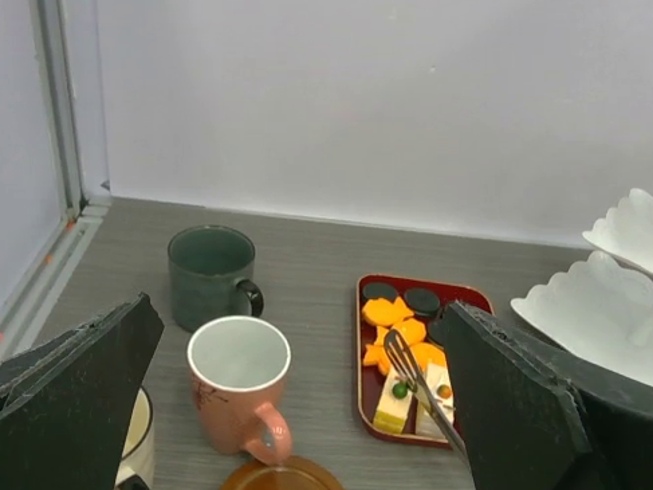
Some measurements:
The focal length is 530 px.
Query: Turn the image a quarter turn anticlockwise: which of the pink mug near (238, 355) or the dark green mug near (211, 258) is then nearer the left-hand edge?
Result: the dark green mug
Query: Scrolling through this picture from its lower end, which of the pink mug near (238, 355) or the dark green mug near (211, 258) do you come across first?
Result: the pink mug
